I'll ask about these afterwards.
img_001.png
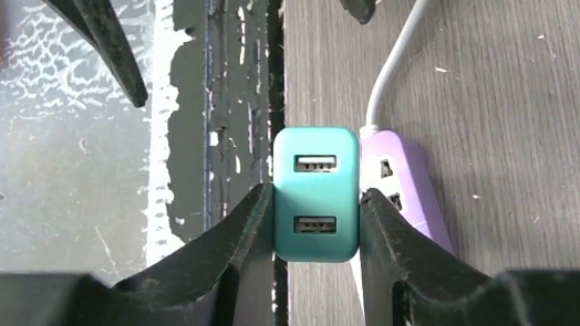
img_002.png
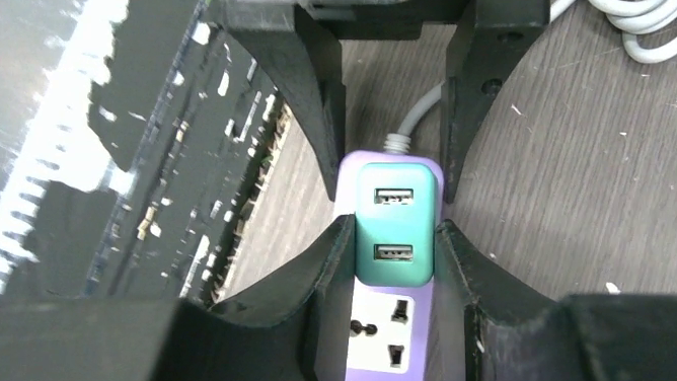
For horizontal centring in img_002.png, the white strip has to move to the right.
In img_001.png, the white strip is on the left.
